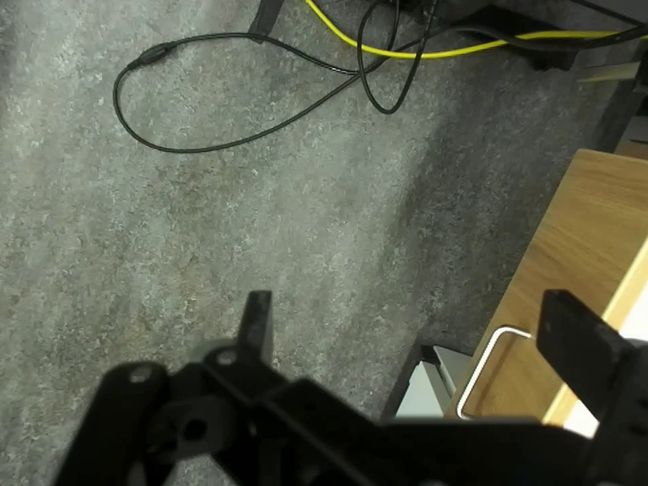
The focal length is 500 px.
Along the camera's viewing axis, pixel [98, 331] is 138 cm out.
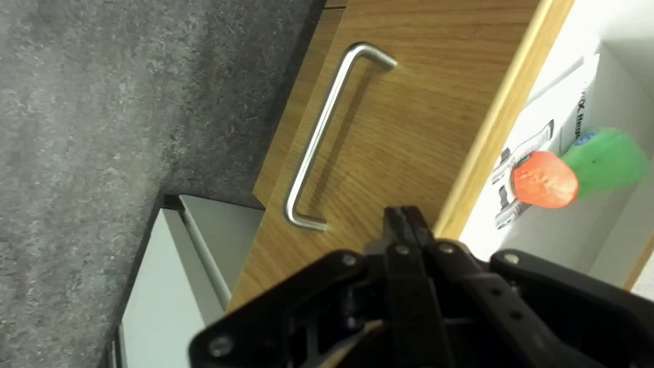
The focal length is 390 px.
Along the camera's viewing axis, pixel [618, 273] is 33 cm out.
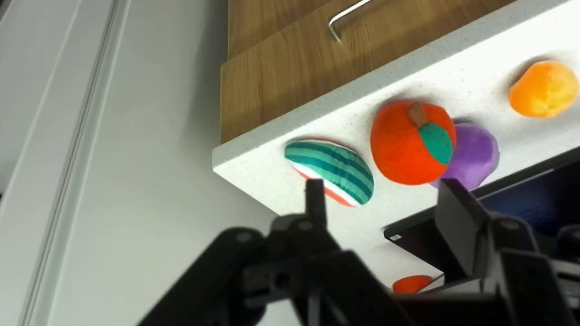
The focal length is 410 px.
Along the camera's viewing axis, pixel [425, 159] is 36 cm out.
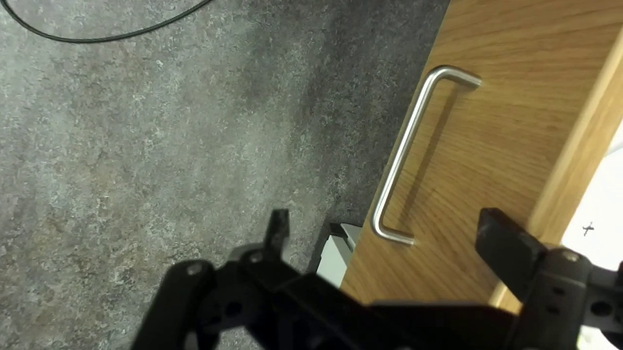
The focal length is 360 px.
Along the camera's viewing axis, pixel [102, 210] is 100 cm out.
